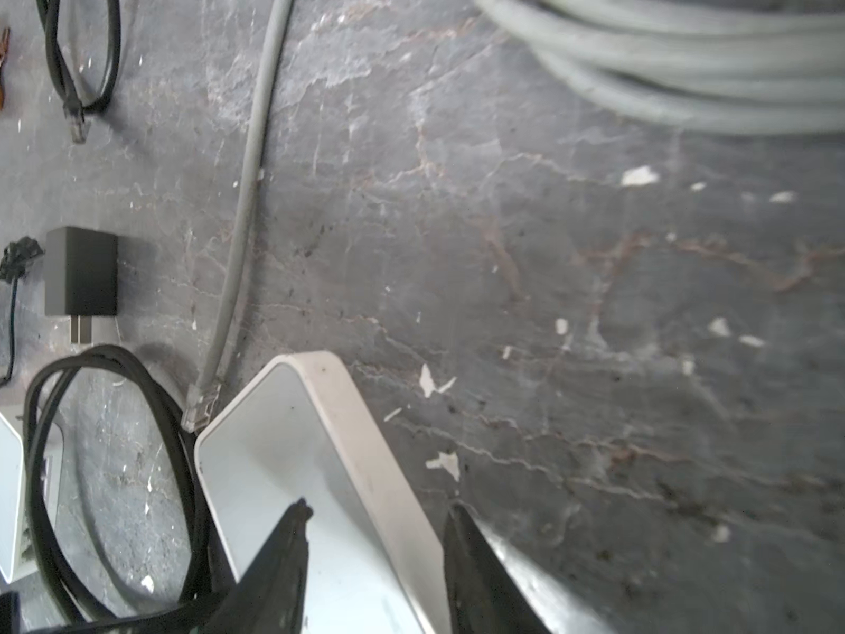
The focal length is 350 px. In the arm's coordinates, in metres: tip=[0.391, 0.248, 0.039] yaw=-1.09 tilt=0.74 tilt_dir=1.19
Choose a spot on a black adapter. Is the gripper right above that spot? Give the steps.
Black adapter: pixel (78, 249)
Spot straight below the gripper: (390, 506)
Offset right in the picture: about -0.203 m
Offset up in the picture: about 0.097 m
Picture right, in the arm's axes = (cos(yaw), sin(yaw)) = (cos(-1.09), sin(-1.09)) = (0.462, -0.887)
Picture up, in the arm's axes = (-sin(yaw), cos(yaw)) = (0.887, 0.462)
Move = offset right * picture right + offset up * picture up = -0.203 * (0.462, -0.887) + 0.097 * (0.887, 0.462) = (-0.008, 0.225) m
Goal = tip + move = (0.391, 0.248) + (-0.008, 0.225) = (0.383, 0.473) m
Distance to move = sqrt((-0.008)^2 + 0.225^2) = 0.225 m
Lined up (within 0.02 m)? 0.225 >= 0.02, so no
